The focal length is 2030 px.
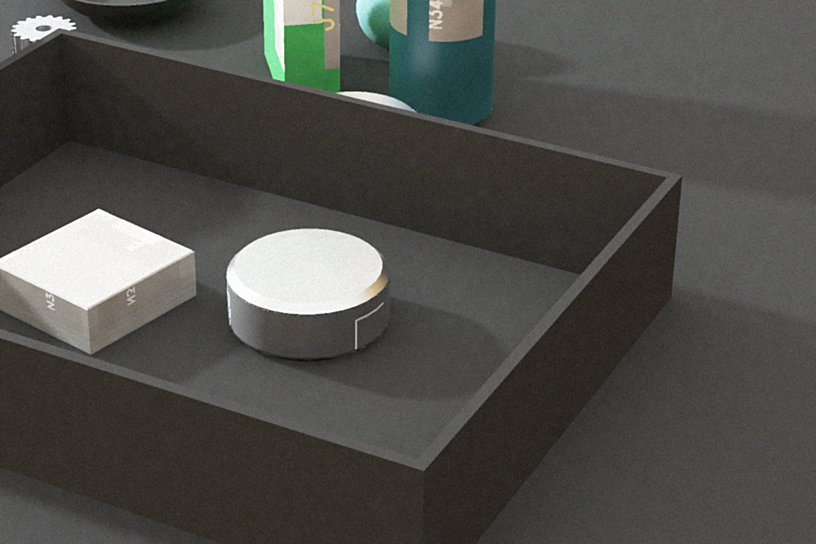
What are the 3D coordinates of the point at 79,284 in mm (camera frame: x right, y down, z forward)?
(-170, 6, 1050)

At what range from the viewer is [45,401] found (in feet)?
3.044

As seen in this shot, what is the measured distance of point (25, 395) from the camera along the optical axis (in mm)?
933

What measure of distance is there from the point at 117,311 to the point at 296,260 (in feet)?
0.315

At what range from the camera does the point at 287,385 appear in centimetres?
102.2

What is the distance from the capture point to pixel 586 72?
4.454ft

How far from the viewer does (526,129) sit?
4.207 feet

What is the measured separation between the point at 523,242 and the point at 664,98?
0.793 ft

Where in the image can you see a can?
(308, 295)

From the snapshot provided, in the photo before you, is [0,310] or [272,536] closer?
[272,536]

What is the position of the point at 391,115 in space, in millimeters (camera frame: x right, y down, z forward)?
(-9, -87, 1132)

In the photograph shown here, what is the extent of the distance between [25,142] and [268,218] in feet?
0.526

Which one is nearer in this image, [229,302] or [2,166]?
[229,302]

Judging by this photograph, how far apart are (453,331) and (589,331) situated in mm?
101

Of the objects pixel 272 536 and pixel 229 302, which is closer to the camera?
pixel 272 536

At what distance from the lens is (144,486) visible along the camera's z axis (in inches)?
36.32

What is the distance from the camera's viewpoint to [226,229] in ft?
3.805

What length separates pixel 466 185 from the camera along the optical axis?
3.706 feet
